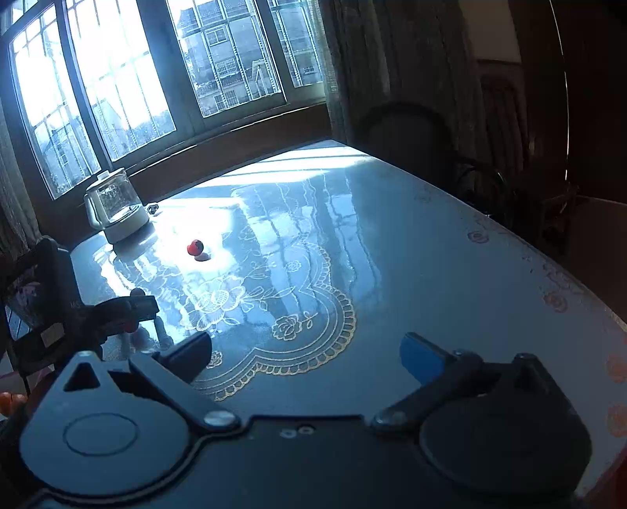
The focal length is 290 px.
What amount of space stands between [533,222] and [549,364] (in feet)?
4.415

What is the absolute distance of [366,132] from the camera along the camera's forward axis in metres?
1.106

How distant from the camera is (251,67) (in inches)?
42.68

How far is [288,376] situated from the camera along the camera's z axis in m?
0.215

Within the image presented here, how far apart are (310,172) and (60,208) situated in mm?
1354

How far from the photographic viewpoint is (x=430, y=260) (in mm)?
277

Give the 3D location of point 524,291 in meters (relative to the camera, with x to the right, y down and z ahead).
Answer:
(0.192, 0.022, 0.207)

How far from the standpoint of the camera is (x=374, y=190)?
0.447 m

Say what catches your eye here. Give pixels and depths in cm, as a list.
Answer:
- dark chair (407, 133): 108.6 cm
- bare table (431, 254): 28.4 cm

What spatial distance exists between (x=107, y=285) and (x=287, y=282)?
0.371 m

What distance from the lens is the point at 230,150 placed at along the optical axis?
1.123 metres

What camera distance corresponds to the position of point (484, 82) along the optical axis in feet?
3.508

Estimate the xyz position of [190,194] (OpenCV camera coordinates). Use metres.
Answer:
(-0.327, -0.202, 0.745)

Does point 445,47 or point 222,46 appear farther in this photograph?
point 222,46

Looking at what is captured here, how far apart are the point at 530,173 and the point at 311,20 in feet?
4.492

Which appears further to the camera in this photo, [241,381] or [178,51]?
[178,51]

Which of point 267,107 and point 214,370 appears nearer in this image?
point 214,370

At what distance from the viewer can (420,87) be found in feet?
3.359
